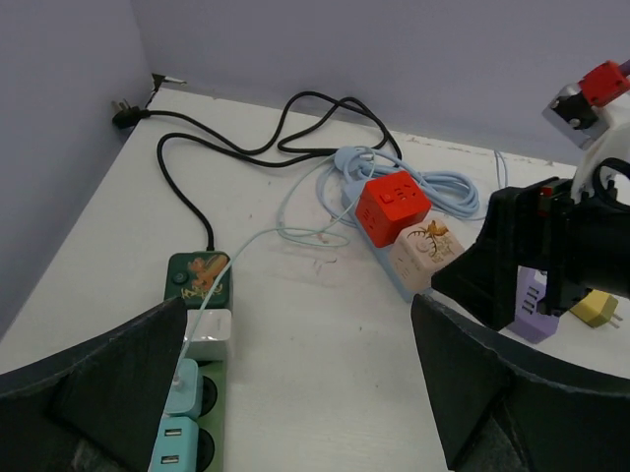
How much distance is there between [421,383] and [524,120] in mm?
462

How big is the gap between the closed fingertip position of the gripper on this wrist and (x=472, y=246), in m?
0.173

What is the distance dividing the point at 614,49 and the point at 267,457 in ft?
2.146

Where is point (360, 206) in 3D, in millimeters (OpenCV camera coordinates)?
(47, -40, 458)

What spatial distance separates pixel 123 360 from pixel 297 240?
38.7 cm

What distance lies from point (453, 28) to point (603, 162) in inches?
14.76

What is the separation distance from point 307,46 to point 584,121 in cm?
43.9

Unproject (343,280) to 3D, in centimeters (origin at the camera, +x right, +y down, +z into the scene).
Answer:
(2.6, 5.0, 46.0)

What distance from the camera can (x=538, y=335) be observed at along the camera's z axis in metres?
0.430

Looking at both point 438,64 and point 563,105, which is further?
point 438,64

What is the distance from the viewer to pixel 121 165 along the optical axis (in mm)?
516

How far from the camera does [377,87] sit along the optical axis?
1.995 ft

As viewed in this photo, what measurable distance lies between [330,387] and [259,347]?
84 millimetres

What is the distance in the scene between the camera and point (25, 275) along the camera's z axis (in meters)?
0.439

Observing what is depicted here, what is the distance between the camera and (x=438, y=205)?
0.538m

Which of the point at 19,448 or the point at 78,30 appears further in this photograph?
the point at 78,30

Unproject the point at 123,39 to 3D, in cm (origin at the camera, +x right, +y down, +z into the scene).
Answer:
(-28.8, -29.0, 55.2)

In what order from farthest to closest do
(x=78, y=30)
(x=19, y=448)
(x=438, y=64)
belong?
(x=438, y=64) > (x=78, y=30) > (x=19, y=448)

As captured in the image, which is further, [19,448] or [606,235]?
[606,235]

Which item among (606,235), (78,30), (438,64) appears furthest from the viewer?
(438,64)

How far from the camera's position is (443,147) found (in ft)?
2.032

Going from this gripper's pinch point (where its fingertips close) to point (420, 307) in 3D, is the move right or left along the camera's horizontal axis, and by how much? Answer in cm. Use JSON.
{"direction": "right", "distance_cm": 4.4}

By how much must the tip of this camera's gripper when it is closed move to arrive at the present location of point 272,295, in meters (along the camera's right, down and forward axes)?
(-0.048, 0.040, 0.290)

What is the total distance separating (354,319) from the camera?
1.427ft

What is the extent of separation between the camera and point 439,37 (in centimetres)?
53.0

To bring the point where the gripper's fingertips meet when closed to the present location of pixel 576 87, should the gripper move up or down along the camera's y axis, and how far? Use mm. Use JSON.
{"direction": "up", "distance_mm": 116}

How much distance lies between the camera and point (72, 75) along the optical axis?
0.462m
